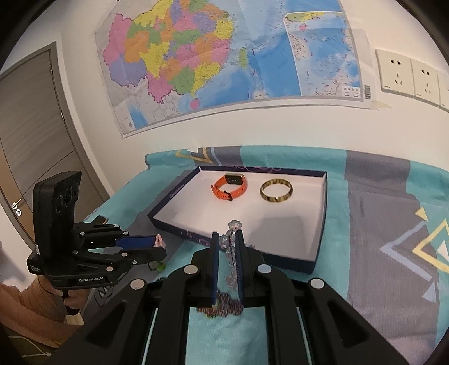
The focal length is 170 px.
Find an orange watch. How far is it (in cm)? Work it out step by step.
Pixel: (233, 179)
Edges: (216, 196), (244, 177)
Span in pixels = sqrt((244 - 216)^2 + (196 - 177)^2) = 34 px
Actual span ≈ 6.9 cm
Distance from the camera = focal length * actual span / span in pixels = 170 * 6.9 / 34 = 34.5 cm
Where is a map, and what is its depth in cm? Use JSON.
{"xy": [173, 60], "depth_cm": 35.0}
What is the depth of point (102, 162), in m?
1.07
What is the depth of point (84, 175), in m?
1.06
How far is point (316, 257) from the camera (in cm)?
15.9
